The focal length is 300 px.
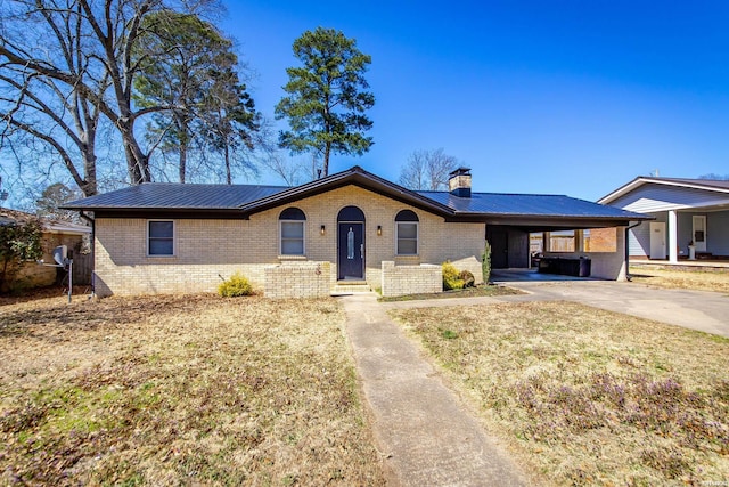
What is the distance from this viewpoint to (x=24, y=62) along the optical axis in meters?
14.0

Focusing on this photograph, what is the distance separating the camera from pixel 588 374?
3.97m

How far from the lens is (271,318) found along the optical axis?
689 cm

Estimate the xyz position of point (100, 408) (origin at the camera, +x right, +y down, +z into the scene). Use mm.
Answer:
(-2838, 1778, 3232)

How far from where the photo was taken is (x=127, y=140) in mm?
17297

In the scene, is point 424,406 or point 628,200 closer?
point 424,406

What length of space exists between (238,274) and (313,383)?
24.7 feet

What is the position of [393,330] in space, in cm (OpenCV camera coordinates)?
(59, 175, 606)

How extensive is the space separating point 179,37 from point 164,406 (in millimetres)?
21270

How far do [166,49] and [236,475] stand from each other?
2175 centimetres

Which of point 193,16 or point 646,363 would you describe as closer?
point 646,363

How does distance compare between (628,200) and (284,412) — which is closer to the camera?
(284,412)

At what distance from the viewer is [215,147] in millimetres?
19703

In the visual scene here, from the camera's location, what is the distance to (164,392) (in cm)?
355

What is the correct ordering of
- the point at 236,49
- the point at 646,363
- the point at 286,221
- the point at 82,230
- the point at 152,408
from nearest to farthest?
the point at 152,408
the point at 646,363
the point at 286,221
the point at 82,230
the point at 236,49

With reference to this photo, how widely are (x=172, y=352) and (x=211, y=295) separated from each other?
544 centimetres

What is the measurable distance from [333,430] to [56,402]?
3214mm

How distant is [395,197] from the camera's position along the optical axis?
1141 cm

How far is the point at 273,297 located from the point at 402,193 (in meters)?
5.62

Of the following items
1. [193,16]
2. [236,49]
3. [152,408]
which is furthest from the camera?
[236,49]

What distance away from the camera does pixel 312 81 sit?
785 inches

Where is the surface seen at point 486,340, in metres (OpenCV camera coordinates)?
(2.16, 1.71, 5.29)

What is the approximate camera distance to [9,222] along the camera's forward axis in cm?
1029
